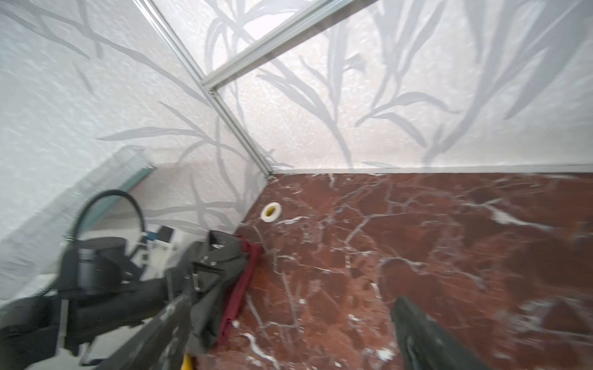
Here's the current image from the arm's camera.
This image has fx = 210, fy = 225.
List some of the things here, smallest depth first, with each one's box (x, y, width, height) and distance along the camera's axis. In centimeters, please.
dark red cloth: [217, 236, 46, 108], 50.7 cm
white tape roll: [260, 202, 22, 21], 70.5 cm

